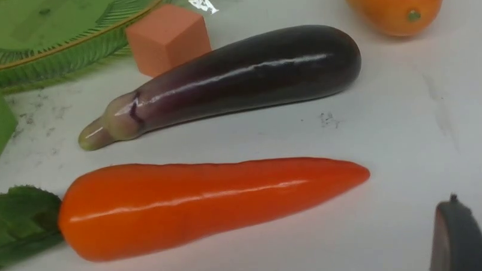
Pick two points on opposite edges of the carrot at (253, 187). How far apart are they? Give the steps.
Physical span ~ 14.8 cm
Opposite edges: (57, 223), (363, 167)
Apparent span = sqrt((363 - 57)**2 + (223 - 167)**2) = 311 px
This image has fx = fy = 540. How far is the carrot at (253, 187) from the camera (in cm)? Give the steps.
Depth = focal length * physical span / apparent span = 540 * 14.8 / 311 = 25.7 cm
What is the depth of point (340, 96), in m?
0.336
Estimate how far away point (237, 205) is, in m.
0.259
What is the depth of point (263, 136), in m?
0.316
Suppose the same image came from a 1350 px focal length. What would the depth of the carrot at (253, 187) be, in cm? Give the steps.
Depth = focal length * physical span / apparent span = 1350 * 14.8 / 311 = 64.2 cm
